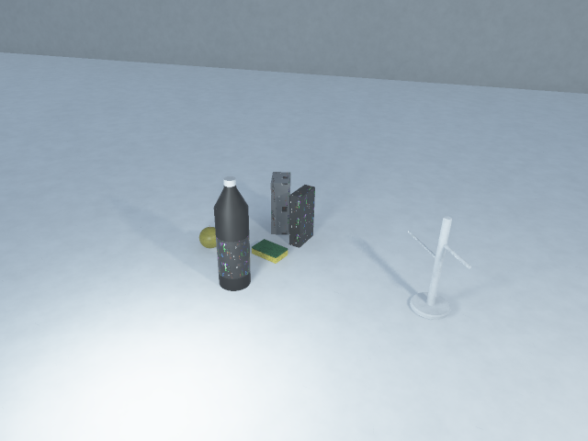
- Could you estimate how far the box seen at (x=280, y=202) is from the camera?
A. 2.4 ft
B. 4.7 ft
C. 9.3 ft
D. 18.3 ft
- B
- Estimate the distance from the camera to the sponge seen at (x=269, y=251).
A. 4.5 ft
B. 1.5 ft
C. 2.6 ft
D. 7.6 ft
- A
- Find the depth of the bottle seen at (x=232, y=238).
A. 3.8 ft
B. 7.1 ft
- A
